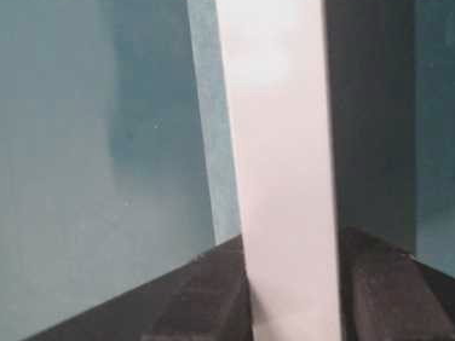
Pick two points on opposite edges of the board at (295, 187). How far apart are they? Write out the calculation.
Actual size ≈ 1.5 cm
Opposite edges: (236, 191), (332, 185)
Size in the image = √((332 - 236)² + (191 - 185)²) = 96 px
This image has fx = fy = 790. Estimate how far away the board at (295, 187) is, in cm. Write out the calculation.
Depth = focal length × actual size / size in the image = 790 × 1.5 / 96 = 12.3 cm
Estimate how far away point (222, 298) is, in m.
0.108
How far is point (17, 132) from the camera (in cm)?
16.5
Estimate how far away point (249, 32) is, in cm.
11.1
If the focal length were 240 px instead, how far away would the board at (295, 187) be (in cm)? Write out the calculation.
Depth = focal length × actual size / size in the image = 240 × 1.5 / 96 = 3.8 cm
